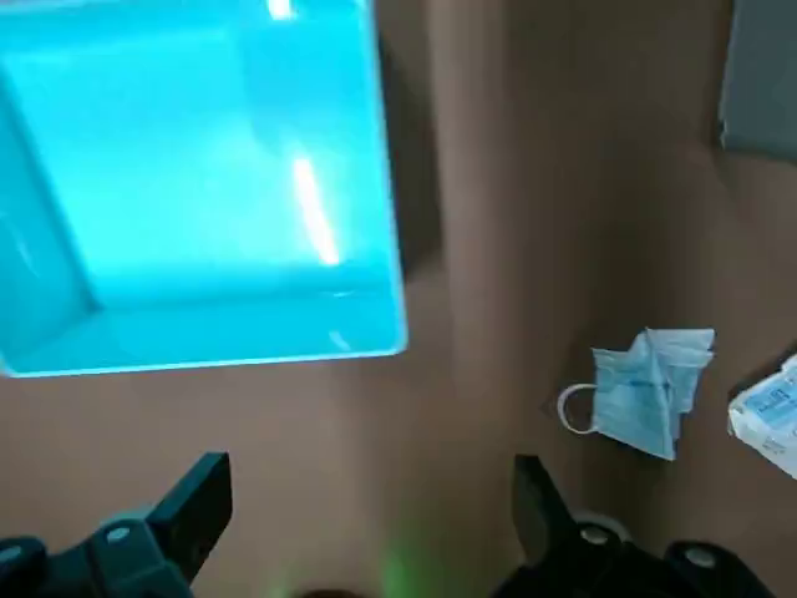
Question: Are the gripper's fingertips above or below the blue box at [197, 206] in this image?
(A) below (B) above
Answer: (A) below

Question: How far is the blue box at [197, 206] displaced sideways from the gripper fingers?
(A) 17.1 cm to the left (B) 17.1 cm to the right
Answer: (A) 17.1 cm to the left

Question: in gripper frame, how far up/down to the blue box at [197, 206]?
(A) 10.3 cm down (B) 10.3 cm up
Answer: (B) 10.3 cm up

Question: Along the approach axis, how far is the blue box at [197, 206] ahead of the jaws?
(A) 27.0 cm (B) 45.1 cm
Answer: (A) 27.0 cm

